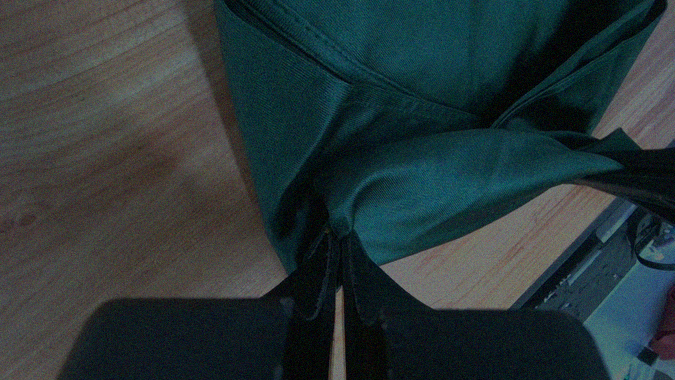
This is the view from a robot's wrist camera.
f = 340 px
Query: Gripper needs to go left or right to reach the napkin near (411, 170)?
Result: right
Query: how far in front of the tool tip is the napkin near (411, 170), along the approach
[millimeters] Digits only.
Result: 17
